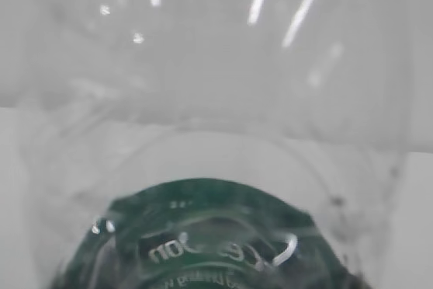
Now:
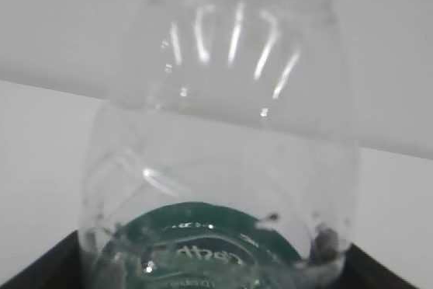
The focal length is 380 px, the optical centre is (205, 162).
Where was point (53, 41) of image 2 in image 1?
[26, 57]
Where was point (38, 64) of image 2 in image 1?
[13, 82]
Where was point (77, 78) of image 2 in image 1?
[56, 94]
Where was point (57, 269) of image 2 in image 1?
on the gripper
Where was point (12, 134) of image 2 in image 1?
out of view
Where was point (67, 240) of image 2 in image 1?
on the gripper
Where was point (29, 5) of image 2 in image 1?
out of view
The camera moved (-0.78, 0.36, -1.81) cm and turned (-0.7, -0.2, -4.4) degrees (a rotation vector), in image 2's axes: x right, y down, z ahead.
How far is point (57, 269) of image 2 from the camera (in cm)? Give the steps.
In image 1: it moves with the camera, so can't triangulate
Estimated depth ≈ 9.1 cm
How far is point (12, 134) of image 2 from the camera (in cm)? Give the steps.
In image 1: out of view, so can't triangulate
Estimated depth ≈ 29.8 cm
